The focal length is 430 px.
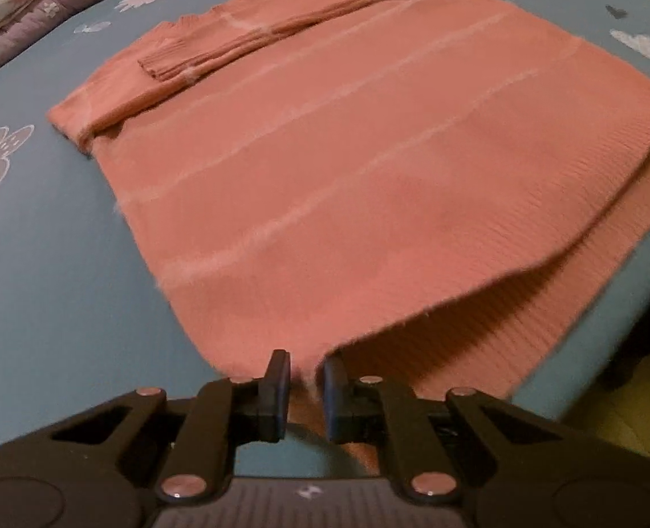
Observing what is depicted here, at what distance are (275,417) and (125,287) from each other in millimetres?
204

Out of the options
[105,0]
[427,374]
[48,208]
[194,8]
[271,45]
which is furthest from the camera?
[105,0]

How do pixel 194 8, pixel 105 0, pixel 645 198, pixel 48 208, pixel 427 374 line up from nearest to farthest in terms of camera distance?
pixel 427 374 < pixel 645 198 < pixel 48 208 < pixel 194 8 < pixel 105 0

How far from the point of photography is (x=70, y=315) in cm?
25.0

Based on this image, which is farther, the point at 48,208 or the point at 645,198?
the point at 48,208

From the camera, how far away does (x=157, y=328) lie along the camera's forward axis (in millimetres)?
236

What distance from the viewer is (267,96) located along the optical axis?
0.341m

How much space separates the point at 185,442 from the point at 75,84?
570 mm

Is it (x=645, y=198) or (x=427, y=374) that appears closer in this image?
(x=427, y=374)

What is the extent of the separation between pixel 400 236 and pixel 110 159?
0.245 meters

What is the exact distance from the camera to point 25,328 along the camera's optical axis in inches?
9.77

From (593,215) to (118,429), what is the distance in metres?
0.275

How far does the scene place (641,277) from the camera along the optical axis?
0.690ft

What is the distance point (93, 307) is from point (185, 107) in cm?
19.9

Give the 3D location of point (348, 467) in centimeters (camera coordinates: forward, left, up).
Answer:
(17.2, -1.1, -8.9)

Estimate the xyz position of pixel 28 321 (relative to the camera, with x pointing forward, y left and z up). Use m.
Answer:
(0.252, 0.214, -0.042)

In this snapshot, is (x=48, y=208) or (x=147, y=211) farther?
(x=48, y=208)

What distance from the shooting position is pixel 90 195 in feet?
1.040

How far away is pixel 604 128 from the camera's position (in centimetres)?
27.3

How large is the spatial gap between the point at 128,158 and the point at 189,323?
0.175m

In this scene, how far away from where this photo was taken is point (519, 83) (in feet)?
1.019

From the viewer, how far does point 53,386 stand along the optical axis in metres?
0.221

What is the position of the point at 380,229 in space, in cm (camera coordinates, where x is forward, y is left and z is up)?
(24.6, -3.2, 2.0)
